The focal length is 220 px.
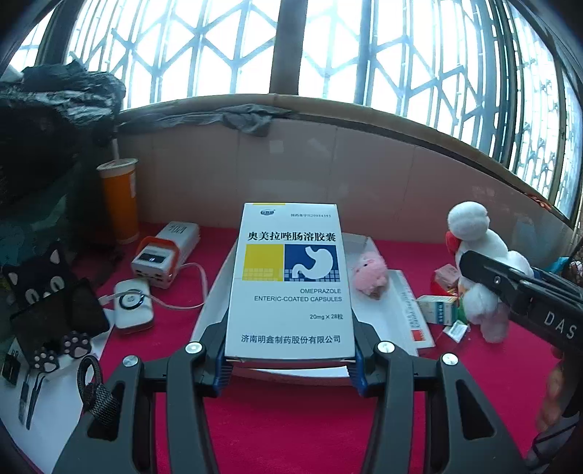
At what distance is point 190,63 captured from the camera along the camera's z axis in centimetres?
45.3

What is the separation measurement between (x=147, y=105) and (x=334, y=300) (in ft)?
1.78

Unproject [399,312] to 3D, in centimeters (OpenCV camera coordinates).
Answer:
(15.3, 9.3, 27.5)

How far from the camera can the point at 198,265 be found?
334mm

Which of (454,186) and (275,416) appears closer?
(275,416)

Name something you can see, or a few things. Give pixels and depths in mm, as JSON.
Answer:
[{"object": "white omeprazole box", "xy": [291, 284], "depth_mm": 90}, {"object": "pink plush pig", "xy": [370, 273], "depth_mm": 324}, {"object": "orange cup", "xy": [120, 201], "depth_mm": 336}, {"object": "power bank", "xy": [160, 258], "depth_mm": 303}, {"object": "shallow white tray", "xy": [386, 321], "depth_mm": 294}]

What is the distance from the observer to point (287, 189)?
18.10 inches

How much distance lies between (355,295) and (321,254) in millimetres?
271

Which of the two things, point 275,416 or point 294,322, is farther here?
point 275,416

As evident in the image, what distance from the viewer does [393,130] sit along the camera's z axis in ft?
1.44

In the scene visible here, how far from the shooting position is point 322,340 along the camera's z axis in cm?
7.8

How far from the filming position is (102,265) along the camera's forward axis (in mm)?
304

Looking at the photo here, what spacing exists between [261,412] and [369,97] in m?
0.76

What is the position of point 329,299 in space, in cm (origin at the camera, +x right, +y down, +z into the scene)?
(1.6, 2.2, 8.7)

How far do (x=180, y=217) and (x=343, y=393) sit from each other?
0.47 meters

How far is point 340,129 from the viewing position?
40.4 cm

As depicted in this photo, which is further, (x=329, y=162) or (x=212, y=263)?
(x=329, y=162)

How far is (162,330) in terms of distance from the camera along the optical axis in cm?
24.3
